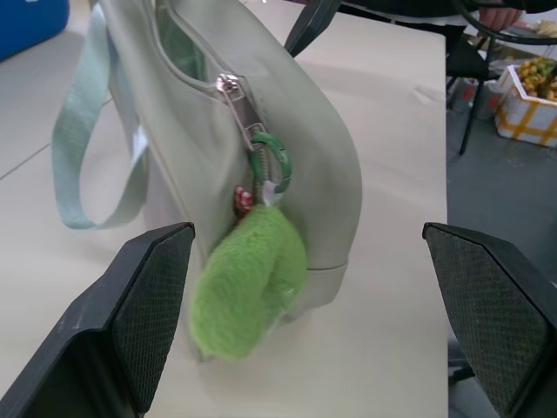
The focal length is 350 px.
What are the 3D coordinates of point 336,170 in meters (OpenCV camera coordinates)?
(0.023, -0.017, 0.141)

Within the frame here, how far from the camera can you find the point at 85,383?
57 mm

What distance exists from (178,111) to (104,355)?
0.338 feet

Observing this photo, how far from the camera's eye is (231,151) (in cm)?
13.2

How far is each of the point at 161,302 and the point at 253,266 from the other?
0.048 metres

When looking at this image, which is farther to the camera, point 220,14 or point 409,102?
point 409,102

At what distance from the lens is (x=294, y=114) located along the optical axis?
0.137m

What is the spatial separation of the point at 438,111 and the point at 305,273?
400mm

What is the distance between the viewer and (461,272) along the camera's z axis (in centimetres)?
8.3

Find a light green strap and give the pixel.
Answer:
(83, 148)

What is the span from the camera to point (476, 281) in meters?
0.077

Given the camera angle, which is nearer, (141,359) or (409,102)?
(141,359)

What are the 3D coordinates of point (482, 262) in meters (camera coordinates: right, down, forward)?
(0.045, 0.012, 0.075)

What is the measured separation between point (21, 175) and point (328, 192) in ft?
0.951

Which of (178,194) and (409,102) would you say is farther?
(409,102)

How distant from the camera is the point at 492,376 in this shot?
0.070m

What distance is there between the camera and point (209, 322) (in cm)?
11.2

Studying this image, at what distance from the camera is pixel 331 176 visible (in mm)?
142
